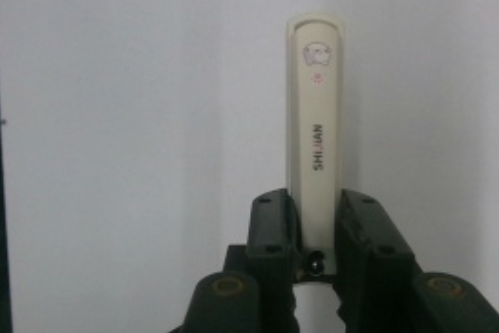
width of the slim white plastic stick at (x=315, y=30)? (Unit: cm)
1.1
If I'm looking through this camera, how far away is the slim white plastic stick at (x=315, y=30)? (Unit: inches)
3.3
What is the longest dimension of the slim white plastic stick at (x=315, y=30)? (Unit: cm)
5.9
